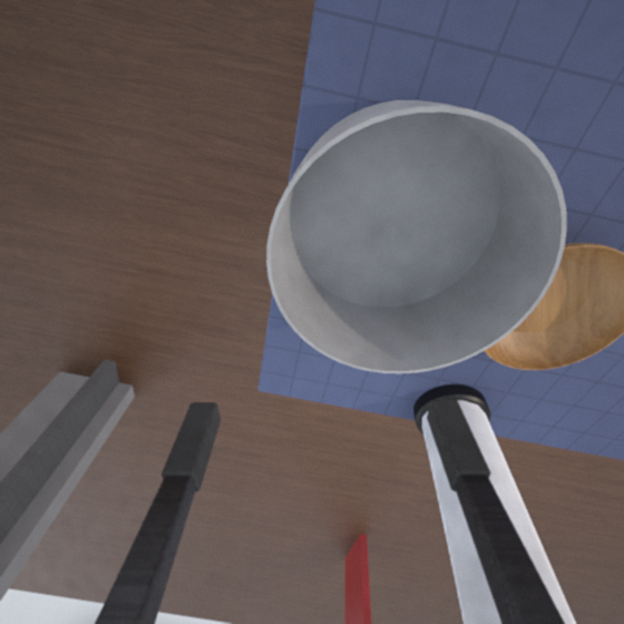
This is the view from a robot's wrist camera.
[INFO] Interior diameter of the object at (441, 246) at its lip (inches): 7.3
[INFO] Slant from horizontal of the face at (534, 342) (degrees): 36
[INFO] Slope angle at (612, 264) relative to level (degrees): 45
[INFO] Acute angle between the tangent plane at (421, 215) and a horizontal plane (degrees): 0
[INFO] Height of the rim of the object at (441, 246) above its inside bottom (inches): 3.6
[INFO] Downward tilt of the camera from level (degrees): 55
